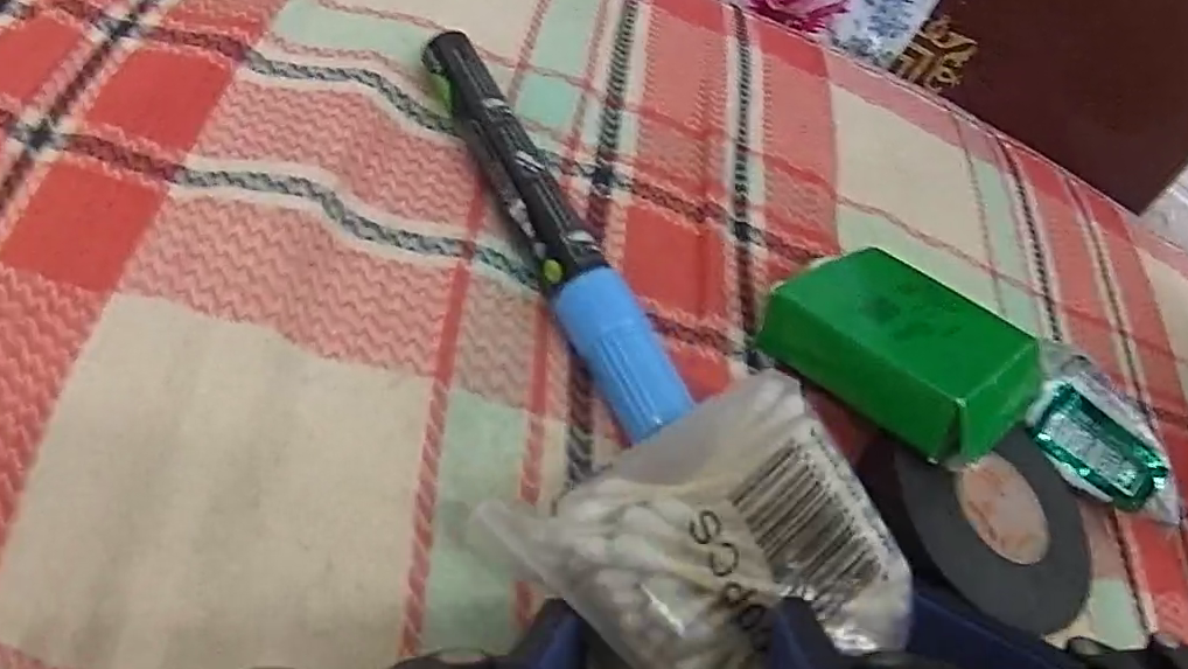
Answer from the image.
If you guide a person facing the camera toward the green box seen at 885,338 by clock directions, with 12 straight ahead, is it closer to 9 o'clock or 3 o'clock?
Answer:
9 o'clock
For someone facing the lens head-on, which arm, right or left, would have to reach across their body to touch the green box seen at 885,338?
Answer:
Right
